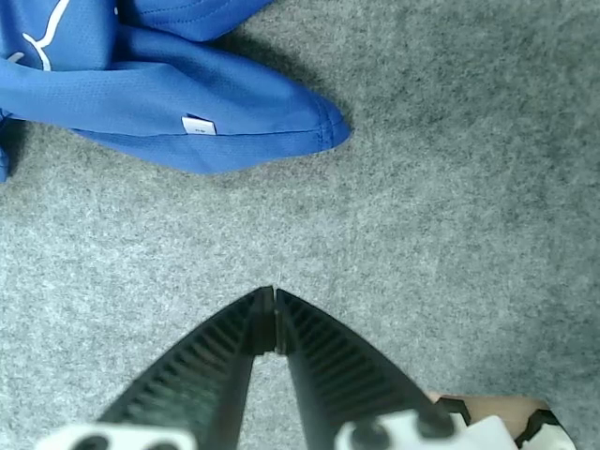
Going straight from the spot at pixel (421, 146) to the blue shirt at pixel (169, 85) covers 12.5cm.
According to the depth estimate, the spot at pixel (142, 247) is 24.9cm from the camera.
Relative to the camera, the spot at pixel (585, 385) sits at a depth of 23.5cm.
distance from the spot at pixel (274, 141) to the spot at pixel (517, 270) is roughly 14.5cm
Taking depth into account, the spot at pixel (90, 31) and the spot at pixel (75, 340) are 18.9cm apart.
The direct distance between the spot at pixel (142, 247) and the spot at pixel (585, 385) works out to 26.3cm.
